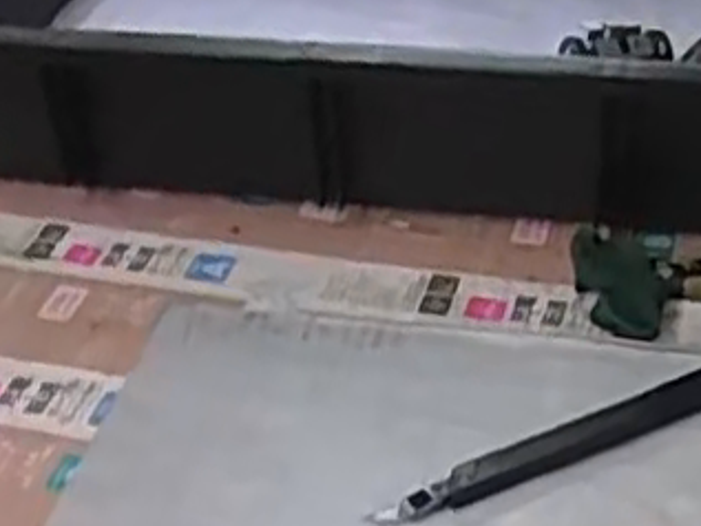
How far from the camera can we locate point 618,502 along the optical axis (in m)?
0.47

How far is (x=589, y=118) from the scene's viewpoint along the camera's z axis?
0.55 m

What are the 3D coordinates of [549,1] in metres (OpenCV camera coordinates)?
(0.113, -0.149, 0.757)

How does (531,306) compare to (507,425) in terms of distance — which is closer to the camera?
(507,425)

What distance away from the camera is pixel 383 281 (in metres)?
0.59

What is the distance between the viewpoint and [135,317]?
57.9 cm

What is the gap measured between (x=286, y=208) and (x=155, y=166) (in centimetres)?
6.8

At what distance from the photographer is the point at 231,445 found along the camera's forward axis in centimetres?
51.5

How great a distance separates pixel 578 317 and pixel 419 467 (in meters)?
0.11

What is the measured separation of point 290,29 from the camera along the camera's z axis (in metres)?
0.81

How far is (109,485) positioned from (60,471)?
0.070 feet

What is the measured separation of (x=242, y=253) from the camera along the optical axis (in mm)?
607

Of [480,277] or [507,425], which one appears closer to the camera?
[507,425]

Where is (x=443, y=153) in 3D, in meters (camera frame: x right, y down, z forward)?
(0.041, -0.049, 0.594)

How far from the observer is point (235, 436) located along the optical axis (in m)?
0.52

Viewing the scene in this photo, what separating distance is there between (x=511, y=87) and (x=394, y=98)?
2.15 inches

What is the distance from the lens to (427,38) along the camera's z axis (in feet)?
2.56

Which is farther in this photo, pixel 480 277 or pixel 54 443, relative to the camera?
pixel 480 277

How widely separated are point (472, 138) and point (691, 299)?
11.5cm

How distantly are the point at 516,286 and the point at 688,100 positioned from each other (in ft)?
0.35

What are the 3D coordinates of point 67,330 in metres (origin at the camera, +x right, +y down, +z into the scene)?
(-0.121, 0.029, 0.577)
